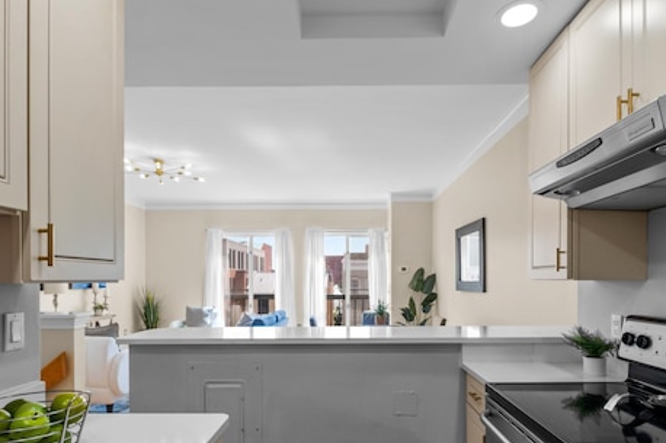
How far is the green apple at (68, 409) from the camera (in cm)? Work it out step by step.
Edge pixels: (49, 407), (87, 407)
True span ≈ 8.9 cm
Apparent span = 87 − 49 = 38 px
Focal length ≈ 490 px
Depth = focal length × true span ÷ apparent span = 490 × 8.9 ÷ 38 = 114.8 cm
